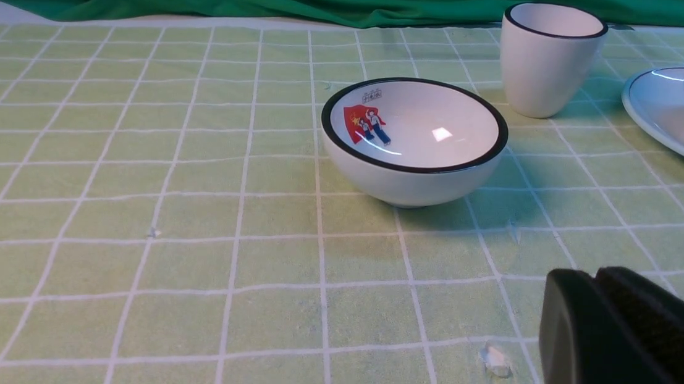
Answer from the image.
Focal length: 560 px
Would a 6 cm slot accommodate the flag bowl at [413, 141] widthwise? no
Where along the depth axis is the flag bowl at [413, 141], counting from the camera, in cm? 39.3 cm
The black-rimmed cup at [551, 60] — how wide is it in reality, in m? 0.070 m
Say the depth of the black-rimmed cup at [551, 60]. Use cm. 41.8 cm
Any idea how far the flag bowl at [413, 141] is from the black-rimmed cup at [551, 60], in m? 0.124 m
